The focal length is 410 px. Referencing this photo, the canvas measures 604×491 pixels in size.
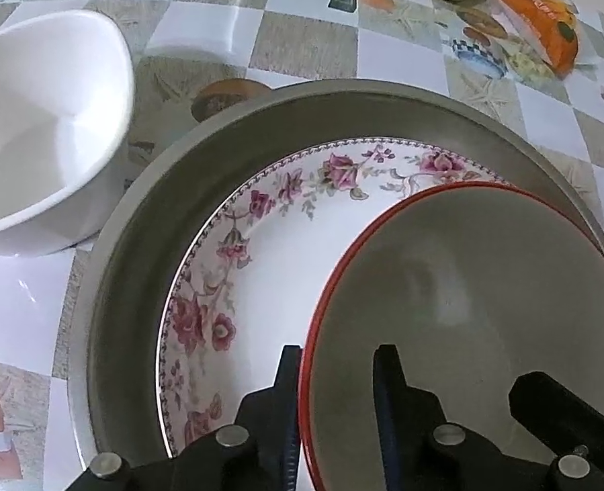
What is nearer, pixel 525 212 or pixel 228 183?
pixel 525 212

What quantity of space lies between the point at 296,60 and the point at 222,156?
0.126 m

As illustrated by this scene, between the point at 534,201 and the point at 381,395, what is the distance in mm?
74

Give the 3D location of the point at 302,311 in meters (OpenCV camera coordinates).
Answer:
(0.000, 0.024, 0.152)

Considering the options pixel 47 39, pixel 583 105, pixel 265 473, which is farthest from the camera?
pixel 583 105

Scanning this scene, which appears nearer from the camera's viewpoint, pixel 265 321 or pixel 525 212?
pixel 525 212

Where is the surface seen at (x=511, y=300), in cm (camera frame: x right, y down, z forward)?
(7.7, 2.0, 13.7)

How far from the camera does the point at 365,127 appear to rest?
0.164 metres

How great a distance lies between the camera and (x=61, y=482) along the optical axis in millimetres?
135

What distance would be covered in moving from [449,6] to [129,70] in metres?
0.288

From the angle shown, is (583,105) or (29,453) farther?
(583,105)

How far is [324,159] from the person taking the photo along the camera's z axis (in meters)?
0.153

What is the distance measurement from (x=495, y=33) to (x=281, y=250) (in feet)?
0.974

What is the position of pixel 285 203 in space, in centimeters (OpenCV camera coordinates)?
(-0.6, -1.5, 15.2)

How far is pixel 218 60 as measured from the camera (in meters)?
0.227

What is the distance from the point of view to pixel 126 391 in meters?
0.108

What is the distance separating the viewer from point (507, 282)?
0.444 ft

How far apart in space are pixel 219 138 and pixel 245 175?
0.018 meters

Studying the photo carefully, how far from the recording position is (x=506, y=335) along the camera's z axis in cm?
14.1

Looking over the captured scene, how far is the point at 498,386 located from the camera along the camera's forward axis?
5.53 inches

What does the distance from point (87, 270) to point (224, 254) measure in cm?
4.7

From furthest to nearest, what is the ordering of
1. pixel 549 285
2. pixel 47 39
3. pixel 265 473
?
1. pixel 47 39
2. pixel 549 285
3. pixel 265 473

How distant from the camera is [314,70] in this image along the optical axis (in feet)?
0.775
